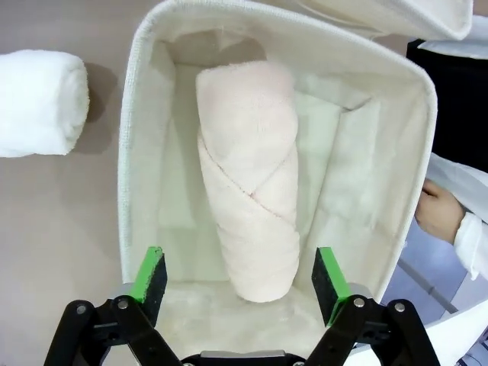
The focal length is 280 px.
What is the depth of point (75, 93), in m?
0.169
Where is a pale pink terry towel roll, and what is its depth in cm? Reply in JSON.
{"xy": [246, 108], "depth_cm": 18.3}
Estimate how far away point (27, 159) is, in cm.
21.8
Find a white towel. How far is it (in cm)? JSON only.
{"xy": [43, 83], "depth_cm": 14.2}
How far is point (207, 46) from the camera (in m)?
0.189
